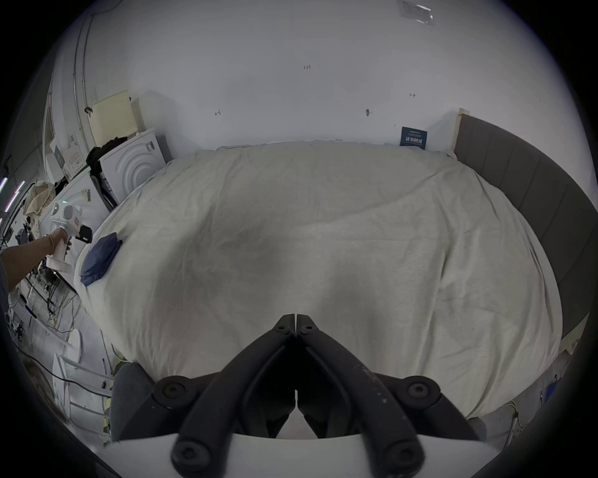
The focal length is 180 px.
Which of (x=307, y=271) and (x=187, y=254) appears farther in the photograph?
(x=187, y=254)

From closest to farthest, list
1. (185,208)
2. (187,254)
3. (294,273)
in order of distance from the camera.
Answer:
1. (294,273)
2. (187,254)
3. (185,208)

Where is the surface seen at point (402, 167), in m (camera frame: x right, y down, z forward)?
(0.400, -0.279, 0.571)

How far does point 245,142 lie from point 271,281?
3.736 feet

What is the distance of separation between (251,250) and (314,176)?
330 millimetres

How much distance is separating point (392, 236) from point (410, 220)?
0.265ft

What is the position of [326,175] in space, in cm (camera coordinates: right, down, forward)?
(8.8, -20.5, 53.9)

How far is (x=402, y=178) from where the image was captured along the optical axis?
0.501 meters

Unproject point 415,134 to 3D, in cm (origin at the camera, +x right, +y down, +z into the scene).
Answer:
(71.8, -65.2, 81.2)

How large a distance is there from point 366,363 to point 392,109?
1.177 m

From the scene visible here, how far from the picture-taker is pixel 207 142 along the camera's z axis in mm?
1110

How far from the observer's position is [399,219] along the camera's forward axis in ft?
1.184

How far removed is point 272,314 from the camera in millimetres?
249

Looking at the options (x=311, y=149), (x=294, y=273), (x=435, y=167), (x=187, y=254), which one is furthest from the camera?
(x=311, y=149)

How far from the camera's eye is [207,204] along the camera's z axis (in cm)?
47.4

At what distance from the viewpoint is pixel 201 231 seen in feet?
1.279

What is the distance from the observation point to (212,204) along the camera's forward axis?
0.471 m

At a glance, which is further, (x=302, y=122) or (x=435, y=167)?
(x=302, y=122)

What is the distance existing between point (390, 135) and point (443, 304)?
1042 millimetres

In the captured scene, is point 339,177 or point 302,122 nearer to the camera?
point 339,177

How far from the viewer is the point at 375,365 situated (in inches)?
7.13

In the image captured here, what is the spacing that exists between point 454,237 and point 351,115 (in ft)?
2.979

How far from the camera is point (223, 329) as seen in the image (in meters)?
0.233
